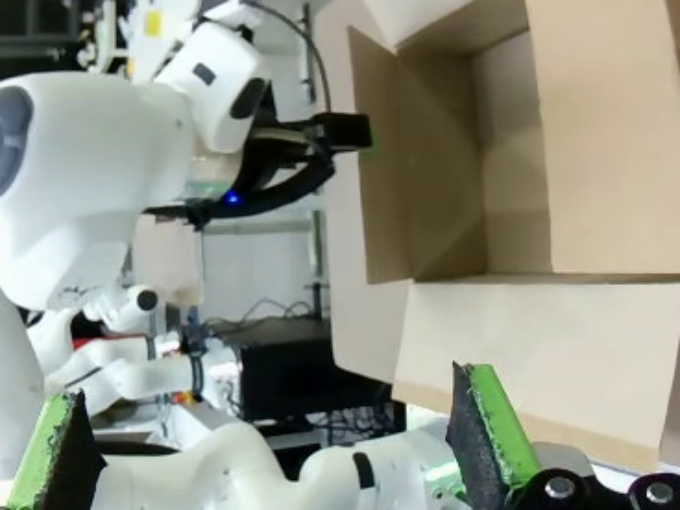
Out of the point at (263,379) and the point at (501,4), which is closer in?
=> the point at (501,4)
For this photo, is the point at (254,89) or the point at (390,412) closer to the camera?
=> the point at (254,89)
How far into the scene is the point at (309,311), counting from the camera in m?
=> approx. 3.009m
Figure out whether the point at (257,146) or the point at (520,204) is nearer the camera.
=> the point at (257,146)
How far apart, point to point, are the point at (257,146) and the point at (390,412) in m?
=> approx. 1.898m
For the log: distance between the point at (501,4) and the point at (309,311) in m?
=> approx. 2.486m
